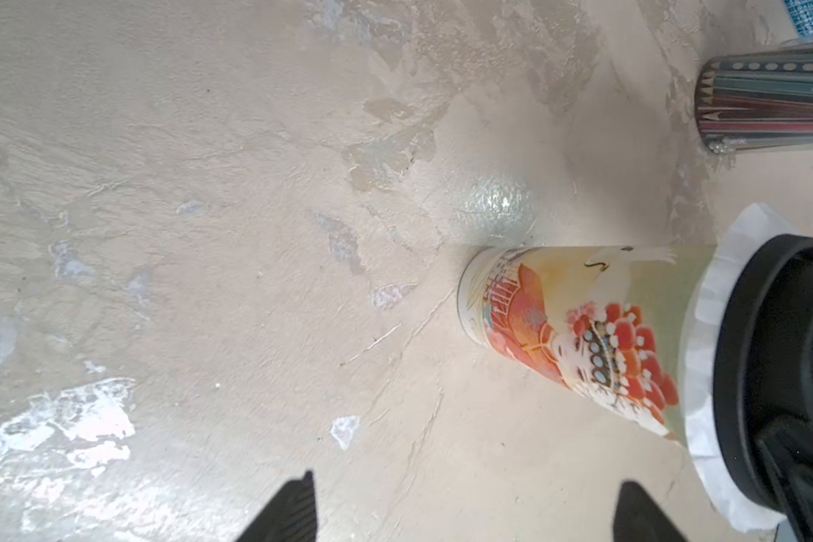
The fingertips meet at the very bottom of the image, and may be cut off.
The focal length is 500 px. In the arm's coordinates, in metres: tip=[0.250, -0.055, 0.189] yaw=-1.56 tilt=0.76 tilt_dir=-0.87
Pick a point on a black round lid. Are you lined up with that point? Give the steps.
Black round lid: at (771, 350)
Spot straight below the gripper: (247, 338)
Gap right in the picture: about 0.121 m
Gap up in the picture: about 0.012 m (as if seen from straight overhead; perspective puts the point's pixel below the landing spot)
Picture right, in the arm's axes = (cos(yaw), sin(yaw)) = (cos(-1.56), sin(-1.56)) = (0.011, -1.000)
Picture up, in the arm's axes = (-sin(yaw), cos(yaw)) = (1.000, 0.011)
Move = gap right * picture right + gap up * picture up = 0.121 * (0.011, -1.000) + 0.012 * (1.000, 0.011) = (0.013, -0.121) m
Goal = tip + move = (0.250, -0.055) + (0.013, -0.121) = (0.263, -0.176) m
Length of the move = sqrt(0.013^2 + (-0.121)^2) = 0.122 m
Lined up (within 0.02 m)? 0.122 >= 0.02, so no
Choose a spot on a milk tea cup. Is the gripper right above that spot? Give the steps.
Milk tea cup: at (580, 335)
Spot straight below the gripper: (247, 338)
Gap right in the picture: about 0.111 m
Gap up in the picture: about 0.005 m
Picture right, in the arm's axes = (cos(yaw), sin(yaw)) = (cos(-1.56), sin(-1.56)) = (0.011, -1.000)
Picture up, in the arm's axes = (-sin(yaw), cos(yaw)) = (1.000, 0.011)
Move = gap right * picture right + gap up * picture up = 0.111 * (0.011, -1.000) + 0.005 * (1.000, 0.011) = (0.006, -0.111) m
Goal = tip + move = (0.250, -0.055) + (0.006, -0.111) = (0.256, -0.166) m
Length of the move = sqrt(0.006^2 + (-0.111)^2) = 0.111 m
Lined up (within 0.02 m)? 0.111 >= 0.02, so no
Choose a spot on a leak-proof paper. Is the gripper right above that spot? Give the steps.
Leak-proof paper: at (699, 335)
Spot straight below the gripper: (247, 338)
Gap right in the picture: about 0.106 m
Gap up in the picture: about 0.015 m
Picture right, in the arm's axes = (cos(yaw), sin(yaw)) = (cos(-1.56), sin(-1.56)) = (0.011, -1.000)
Picture up, in the arm's axes = (-sin(yaw), cos(yaw)) = (1.000, 0.011)
Move = gap right * picture right + gap up * picture up = 0.106 * (0.011, -1.000) + 0.015 * (1.000, 0.011) = (0.016, -0.106) m
Goal = tip + move = (0.250, -0.055) + (0.016, -0.106) = (0.266, -0.161) m
Length of the move = sqrt(0.016^2 + (-0.106)^2) = 0.107 m
Lined up (within 0.02 m)? 0.107 >= 0.02, so no
